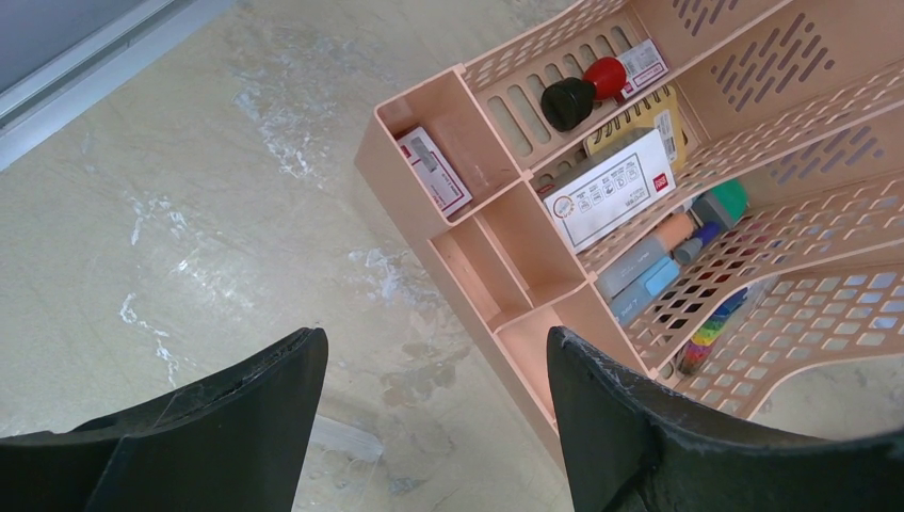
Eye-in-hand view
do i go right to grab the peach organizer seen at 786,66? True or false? True
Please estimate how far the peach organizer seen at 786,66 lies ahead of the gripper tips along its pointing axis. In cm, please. 28.2 cm
